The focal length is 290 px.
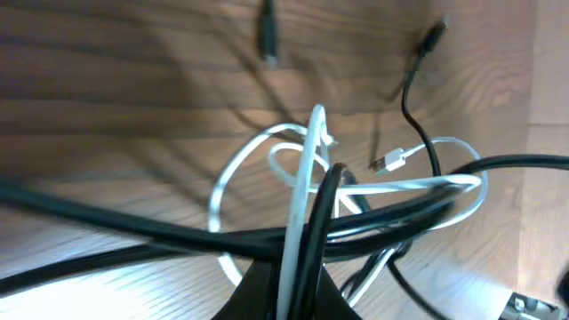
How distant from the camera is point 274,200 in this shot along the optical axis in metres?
0.17

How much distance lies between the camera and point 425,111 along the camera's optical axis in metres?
0.29

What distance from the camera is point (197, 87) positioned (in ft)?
0.44

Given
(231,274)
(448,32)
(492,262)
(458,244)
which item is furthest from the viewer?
(492,262)

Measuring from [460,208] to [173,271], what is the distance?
1.273ft

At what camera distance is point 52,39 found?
3.87 inches

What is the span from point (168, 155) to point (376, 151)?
16.7 cm

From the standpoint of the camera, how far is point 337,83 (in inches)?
7.78

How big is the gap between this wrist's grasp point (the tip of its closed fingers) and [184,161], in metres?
0.07

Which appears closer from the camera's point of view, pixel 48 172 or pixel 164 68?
pixel 48 172

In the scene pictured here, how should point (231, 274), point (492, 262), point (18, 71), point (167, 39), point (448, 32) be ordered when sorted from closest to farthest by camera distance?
point (18, 71), point (167, 39), point (231, 274), point (448, 32), point (492, 262)

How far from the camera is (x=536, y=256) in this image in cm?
65.1

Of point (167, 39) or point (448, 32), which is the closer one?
point (167, 39)

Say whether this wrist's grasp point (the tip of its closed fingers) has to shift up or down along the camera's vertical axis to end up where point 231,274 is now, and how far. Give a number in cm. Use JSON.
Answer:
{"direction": "down", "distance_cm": 2.7}

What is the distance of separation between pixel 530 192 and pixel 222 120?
76.2cm

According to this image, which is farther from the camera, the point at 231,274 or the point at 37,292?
the point at 231,274

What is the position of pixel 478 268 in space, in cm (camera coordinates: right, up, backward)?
(31.7, -17.8, -47.2)

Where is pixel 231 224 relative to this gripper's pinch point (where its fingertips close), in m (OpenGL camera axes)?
(-0.028, 0.000, -0.058)

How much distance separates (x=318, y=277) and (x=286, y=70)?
12.5cm

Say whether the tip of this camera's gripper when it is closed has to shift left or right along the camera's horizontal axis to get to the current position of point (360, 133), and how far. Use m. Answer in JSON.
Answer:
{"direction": "right", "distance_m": 0.057}

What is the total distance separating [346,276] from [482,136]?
0.33 metres

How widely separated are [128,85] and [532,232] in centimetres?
83.8

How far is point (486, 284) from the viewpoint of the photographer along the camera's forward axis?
51.6 centimetres

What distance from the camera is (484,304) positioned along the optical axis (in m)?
0.52

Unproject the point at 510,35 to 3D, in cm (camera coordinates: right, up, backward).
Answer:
(36.4, 20.4, -46.5)

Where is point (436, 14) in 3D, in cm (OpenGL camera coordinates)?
(15.0, 14.6, -28.6)

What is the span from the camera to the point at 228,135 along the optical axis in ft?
0.48
